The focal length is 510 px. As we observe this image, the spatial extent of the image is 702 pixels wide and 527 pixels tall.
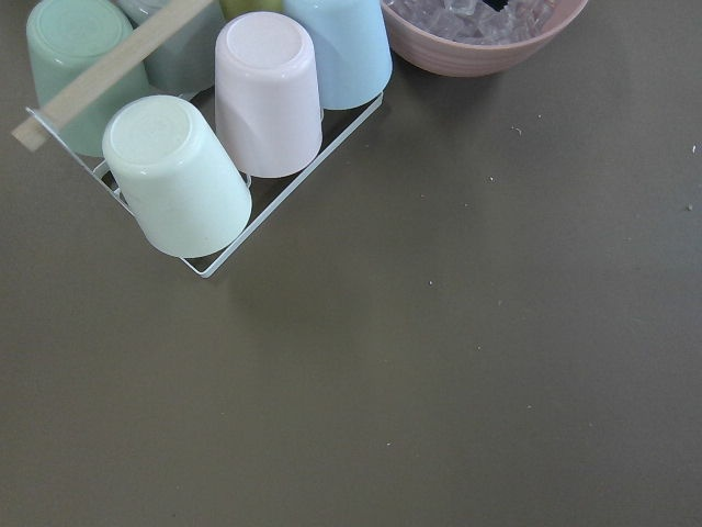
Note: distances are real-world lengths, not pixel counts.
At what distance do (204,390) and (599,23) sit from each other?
19.61 inches

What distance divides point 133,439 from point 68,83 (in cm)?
25.5

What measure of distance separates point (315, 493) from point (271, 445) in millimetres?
49

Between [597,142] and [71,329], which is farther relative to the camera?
[597,142]

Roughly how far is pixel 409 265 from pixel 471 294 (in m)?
0.057

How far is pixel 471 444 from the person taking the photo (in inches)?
15.70

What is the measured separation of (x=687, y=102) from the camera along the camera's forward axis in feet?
1.576

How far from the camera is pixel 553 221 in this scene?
1.462 feet

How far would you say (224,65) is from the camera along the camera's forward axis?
0.944ft

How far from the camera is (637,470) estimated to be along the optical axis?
0.400m

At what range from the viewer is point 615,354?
42.1 centimetres

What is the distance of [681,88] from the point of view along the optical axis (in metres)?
0.484

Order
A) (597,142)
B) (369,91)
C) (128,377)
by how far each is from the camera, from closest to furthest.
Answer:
1. (369,91)
2. (128,377)
3. (597,142)

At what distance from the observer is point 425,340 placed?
0.416 meters

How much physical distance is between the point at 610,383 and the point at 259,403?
0.283 m

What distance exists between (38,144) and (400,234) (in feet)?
0.886

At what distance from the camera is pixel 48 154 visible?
0.437 meters

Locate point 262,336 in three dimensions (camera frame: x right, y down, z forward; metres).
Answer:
(-0.071, 0.056, 0.410)

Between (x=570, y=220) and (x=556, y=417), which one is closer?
(x=556, y=417)

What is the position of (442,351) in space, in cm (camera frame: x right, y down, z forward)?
(7.4, 6.9, 41.5)

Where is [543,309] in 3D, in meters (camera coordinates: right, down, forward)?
(0.161, 0.036, 0.427)

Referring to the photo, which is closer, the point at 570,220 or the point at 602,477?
the point at 602,477

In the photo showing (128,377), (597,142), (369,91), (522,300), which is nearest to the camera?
(369,91)
